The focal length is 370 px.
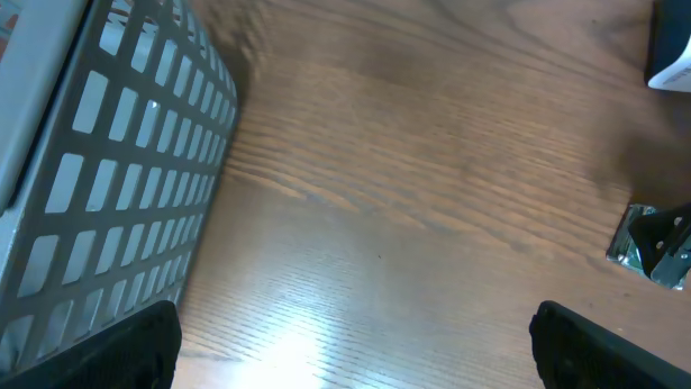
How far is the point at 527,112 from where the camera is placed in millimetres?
379

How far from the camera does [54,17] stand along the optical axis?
0.13 metres

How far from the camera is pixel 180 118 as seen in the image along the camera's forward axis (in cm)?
25.0

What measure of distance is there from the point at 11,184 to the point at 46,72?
43 mm

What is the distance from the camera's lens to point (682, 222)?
9.81 inches

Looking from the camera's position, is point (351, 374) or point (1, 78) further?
point (351, 374)

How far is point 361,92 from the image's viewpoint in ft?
1.27

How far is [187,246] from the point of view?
0.34 metres

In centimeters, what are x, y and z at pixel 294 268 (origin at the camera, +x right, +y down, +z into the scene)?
(-5.3, 7.7, 38.2)

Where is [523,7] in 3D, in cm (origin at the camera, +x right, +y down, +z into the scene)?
(19.0, -20.1, 38.4)

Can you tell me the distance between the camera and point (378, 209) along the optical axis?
38.1 cm

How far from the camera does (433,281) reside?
376mm

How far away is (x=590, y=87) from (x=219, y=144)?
0.39 m

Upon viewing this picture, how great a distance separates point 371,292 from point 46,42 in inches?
12.63

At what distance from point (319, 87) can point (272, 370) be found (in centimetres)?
30.1

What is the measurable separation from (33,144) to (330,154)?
269 millimetres

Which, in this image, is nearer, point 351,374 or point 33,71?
point 33,71

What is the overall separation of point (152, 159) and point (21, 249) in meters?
0.10

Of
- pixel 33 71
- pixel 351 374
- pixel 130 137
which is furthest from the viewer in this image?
pixel 351 374

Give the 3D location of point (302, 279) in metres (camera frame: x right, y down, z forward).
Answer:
(-0.044, 0.088, 0.381)

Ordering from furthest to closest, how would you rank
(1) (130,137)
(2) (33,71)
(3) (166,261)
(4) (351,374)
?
(4) (351,374) > (3) (166,261) > (1) (130,137) > (2) (33,71)

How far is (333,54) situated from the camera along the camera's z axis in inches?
15.34

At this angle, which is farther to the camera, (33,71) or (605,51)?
(605,51)
